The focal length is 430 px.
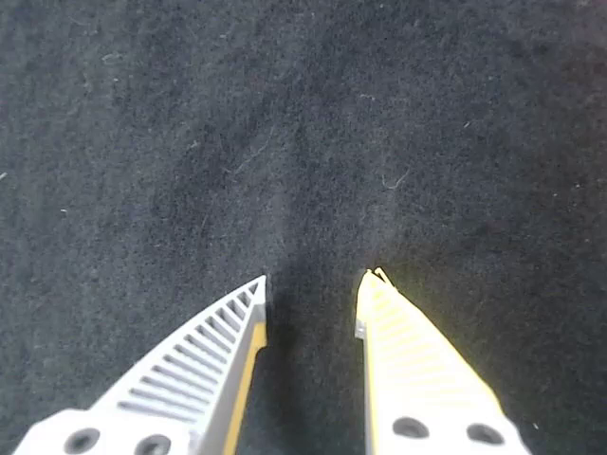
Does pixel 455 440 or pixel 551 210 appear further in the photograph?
pixel 551 210

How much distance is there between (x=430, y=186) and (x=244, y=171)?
59 millimetres

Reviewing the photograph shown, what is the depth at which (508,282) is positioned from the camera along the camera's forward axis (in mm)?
132

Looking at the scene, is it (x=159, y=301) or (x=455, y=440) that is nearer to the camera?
(x=455, y=440)

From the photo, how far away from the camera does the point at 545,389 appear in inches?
5.04

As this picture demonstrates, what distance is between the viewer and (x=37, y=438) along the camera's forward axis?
6.8 cm

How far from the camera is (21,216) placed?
145 mm

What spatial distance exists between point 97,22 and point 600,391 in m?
0.20

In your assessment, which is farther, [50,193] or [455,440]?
[50,193]

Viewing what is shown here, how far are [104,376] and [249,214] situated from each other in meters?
0.07

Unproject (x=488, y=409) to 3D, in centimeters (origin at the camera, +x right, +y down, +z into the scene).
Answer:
(3.4, 3.2, 7.5)

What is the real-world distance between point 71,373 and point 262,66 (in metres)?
0.12

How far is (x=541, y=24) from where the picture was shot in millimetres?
139

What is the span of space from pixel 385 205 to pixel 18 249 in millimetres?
121

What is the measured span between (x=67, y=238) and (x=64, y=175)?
0.83 inches

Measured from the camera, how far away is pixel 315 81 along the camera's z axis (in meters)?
0.14

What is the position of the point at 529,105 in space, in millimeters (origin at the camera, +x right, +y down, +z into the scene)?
(74, -37, 136)

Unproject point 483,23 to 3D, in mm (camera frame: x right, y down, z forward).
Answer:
(61, -64, 140)

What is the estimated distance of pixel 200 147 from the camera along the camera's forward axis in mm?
142

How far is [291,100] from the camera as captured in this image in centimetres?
14.2

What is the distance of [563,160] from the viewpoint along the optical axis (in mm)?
134
